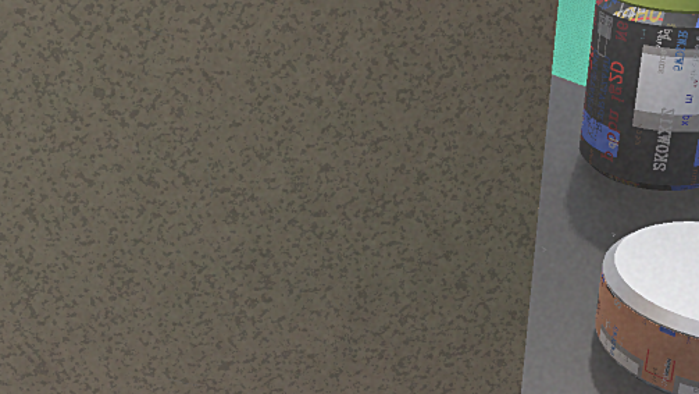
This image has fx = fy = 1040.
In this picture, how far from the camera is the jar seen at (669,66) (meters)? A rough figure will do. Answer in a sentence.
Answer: The z-distance from the camera to the jar seen at (669,66) is 0.51m.
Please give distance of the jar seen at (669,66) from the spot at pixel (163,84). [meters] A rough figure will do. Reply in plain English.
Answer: Straight-line distance, the jar seen at (669,66) to the spot at pixel (163,84): 0.36m.
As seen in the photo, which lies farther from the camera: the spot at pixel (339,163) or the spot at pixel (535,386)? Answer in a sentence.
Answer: Checking the spot at pixel (339,163) against the spot at pixel (535,386), the farther from the camera turns out to be the spot at pixel (535,386).
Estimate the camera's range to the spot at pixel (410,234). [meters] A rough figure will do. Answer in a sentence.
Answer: Seen from the camera, the spot at pixel (410,234) lies at a depth of 0.24m.
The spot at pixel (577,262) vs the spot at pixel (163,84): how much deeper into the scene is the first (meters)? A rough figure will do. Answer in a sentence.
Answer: The spot at pixel (577,262) sits deeper in the scene than the spot at pixel (163,84), by 0.27m.
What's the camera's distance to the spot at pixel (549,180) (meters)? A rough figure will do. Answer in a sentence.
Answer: The distance between the lens and the spot at pixel (549,180) is 0.56m.
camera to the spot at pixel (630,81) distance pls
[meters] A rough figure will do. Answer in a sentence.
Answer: Seen from the camera, the spot at pixel (630,81) lies at a depth of 0.52m.
